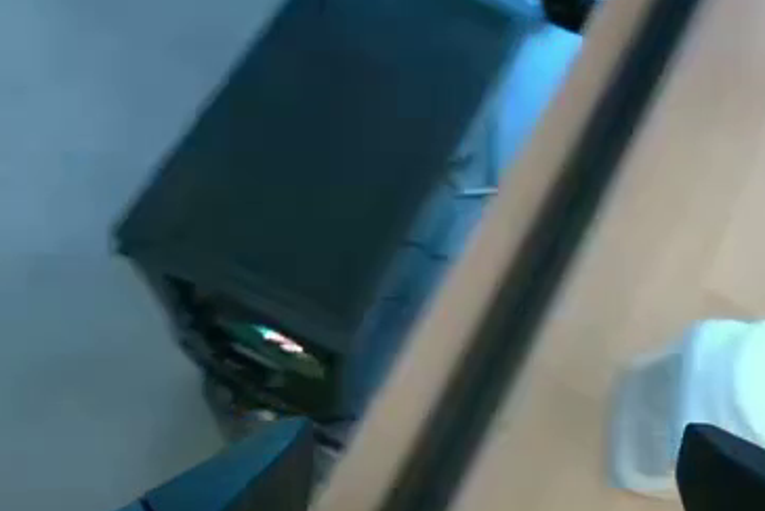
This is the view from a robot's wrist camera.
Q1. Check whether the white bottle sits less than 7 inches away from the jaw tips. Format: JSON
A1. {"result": true}

